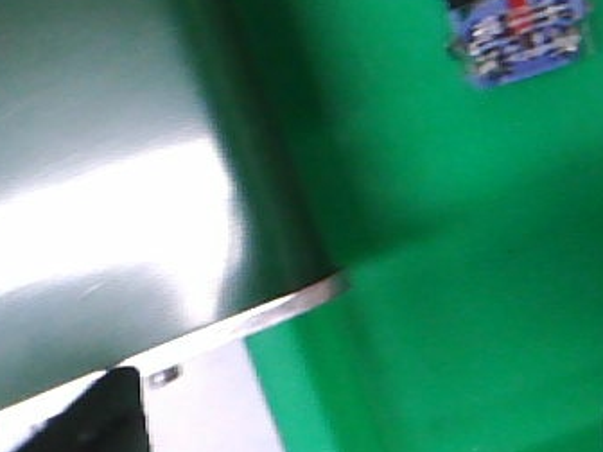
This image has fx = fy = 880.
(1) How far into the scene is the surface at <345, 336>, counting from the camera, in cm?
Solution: 26.4 centimeters
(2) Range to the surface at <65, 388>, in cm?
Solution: 20.5 centimeters
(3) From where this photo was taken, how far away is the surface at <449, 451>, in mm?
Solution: 267 millimeters
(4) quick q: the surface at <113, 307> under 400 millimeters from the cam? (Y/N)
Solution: Y
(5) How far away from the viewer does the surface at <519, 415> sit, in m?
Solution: 0.265 meters
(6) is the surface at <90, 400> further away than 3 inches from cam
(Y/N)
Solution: Y
